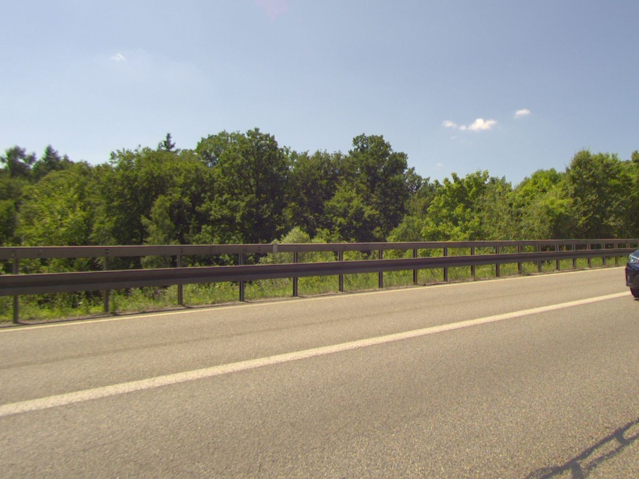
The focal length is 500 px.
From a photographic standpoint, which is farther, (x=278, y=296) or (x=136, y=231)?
(x=136, y=231)

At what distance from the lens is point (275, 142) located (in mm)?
58018

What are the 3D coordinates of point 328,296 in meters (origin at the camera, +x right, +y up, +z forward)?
(0.22, -1.20, 10.91)

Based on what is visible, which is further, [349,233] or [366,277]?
[349,233]

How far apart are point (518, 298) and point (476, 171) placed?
2668cm

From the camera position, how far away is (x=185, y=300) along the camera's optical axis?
10.4 meters

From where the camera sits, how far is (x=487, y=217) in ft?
102

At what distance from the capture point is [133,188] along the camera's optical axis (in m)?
60.5

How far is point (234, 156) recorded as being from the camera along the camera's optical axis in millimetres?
57081

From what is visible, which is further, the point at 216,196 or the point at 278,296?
the point at 216,196

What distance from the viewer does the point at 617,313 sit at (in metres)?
8.51

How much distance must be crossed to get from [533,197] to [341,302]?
29513mm

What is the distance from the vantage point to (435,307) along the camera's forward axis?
9293mm

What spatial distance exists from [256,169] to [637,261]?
50.9 metres

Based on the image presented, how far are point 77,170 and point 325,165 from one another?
121 ft

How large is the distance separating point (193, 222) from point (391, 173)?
103 feet

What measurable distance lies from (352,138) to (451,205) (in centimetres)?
4371

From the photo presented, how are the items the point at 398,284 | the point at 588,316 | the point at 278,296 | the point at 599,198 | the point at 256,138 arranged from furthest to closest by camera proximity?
the point at 256,138 > the point at 599,198 > the point at 398,284 > the point at 278,296 > the point at 588,316

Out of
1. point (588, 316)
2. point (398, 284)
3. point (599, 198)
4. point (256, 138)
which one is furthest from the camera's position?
point (256, 138)

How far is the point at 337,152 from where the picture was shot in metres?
73.5

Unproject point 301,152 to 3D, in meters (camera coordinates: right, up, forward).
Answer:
(-2.40, 11.66, 69.38)

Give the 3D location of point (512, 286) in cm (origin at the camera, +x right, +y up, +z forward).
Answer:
(510, -119, 1272)

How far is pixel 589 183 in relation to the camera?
33.2m
